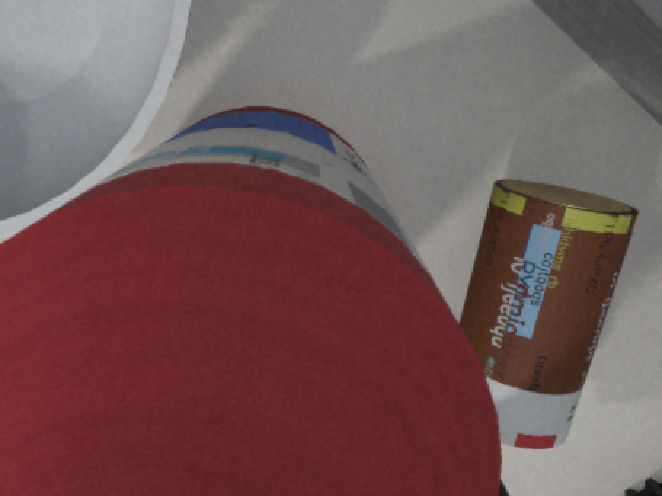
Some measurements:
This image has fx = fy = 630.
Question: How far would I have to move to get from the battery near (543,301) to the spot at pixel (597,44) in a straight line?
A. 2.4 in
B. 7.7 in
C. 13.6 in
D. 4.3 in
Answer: A

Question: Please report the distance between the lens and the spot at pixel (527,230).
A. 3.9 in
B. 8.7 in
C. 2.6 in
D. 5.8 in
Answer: D

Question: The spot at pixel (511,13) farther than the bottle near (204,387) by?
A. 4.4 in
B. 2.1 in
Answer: A

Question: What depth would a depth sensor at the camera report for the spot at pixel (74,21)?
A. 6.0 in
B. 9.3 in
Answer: A

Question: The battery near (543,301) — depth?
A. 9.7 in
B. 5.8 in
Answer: B

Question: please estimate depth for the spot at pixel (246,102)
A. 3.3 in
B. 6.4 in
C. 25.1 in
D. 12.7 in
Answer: B

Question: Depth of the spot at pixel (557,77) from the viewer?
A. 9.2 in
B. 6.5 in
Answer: B

